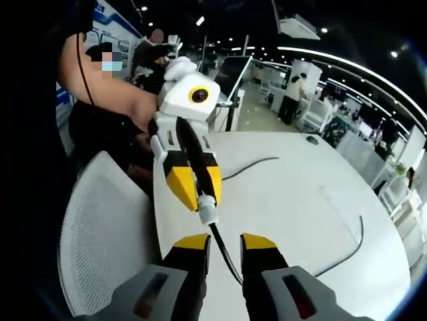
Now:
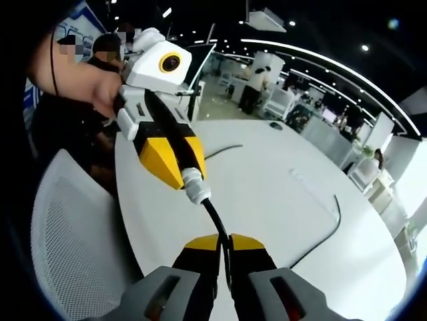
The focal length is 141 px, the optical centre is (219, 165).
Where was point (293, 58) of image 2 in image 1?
[329, 67]
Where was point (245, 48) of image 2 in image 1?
[282, 56]
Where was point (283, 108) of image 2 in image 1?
[320, 120]
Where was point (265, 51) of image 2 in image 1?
[302, 59]
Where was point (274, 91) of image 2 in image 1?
[312, 102]
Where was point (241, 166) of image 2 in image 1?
[273, 180]
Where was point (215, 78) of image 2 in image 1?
[256, 86]
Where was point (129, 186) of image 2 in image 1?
[166, 189]
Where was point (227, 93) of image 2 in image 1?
[267, 102]
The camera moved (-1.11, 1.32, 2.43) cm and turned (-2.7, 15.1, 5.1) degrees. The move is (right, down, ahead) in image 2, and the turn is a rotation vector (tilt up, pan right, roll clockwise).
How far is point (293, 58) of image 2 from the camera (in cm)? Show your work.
Match in image 1: (329, 67)
Lens distortion: too large to triangulate
Depth by eye: about 357.5 cm
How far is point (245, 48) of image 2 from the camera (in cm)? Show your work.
Match in image 1: (282, 56)
Lens distortion: too large to triangulate
Depth by eye: about 392.9 cm
